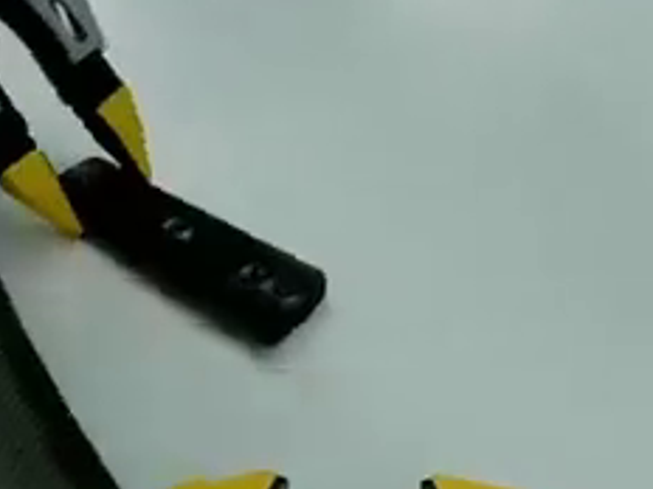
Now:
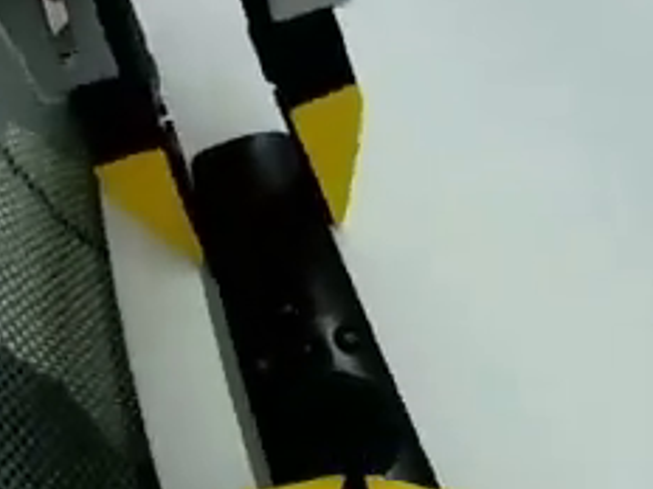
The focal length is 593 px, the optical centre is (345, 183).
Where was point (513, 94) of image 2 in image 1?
[249, 123]
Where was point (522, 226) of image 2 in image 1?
[261, 193]
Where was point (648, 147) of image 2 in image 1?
[345, 133]
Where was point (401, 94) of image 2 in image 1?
[174, 139]
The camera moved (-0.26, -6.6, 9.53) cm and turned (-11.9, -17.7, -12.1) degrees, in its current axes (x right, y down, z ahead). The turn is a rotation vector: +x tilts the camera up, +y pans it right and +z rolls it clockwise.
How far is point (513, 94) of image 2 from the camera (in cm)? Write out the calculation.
Match in image 1: (249, 123)
Lens distortion: too large to triangulate
Estimated depth ≈ 21.6 cm
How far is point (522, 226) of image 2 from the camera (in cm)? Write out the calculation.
Match in image 1: (261, 193)
Lens distortion: small
Without the rotation = (261, 193) rotated by (11.9, 17.7, 12.1) degrees = (458, 69)
Shift in y = 69 − 226 = -157 px
Pixels from centre = 69 − 183 = -114 px
Depth = (focal length × move down − pixels from centre × move ahead) / shift = (593 × (-6.6) − (-114) × 9.53) / (-157) = (-3913.8 − (-1086.42)) / (-157) = -2827.38 / (-157) = 18.0 cm
